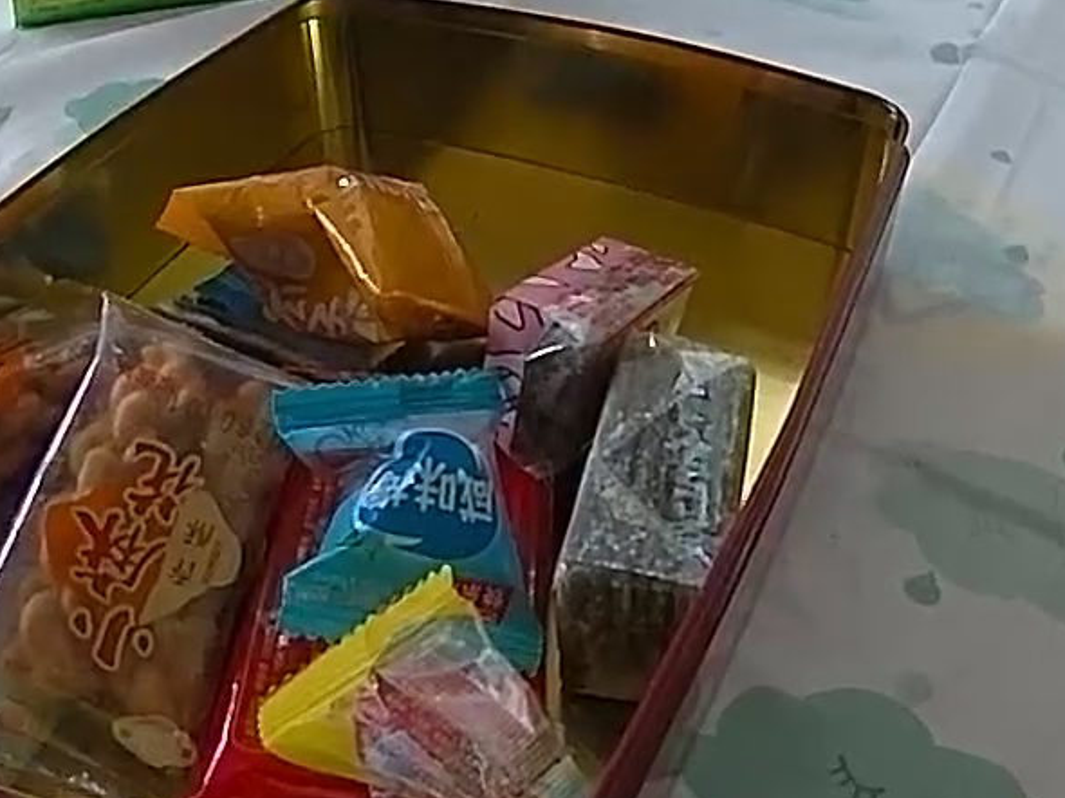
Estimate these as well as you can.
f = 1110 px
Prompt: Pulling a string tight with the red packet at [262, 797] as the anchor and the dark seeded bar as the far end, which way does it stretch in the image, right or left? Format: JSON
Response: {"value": "right"}

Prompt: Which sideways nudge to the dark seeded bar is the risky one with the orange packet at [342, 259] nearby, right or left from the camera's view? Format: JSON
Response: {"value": "left"}

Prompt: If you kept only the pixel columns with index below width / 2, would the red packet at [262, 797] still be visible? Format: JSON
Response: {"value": "yes"}

